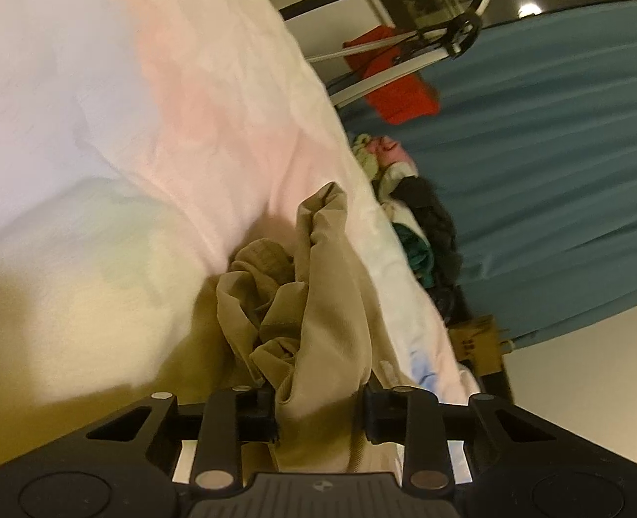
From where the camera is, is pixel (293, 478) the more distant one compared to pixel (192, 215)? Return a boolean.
false

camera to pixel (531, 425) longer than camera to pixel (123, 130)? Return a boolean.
false

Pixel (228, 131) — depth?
0.266 meters

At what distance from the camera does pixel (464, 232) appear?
1.747 meters

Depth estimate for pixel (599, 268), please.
1.668 meters

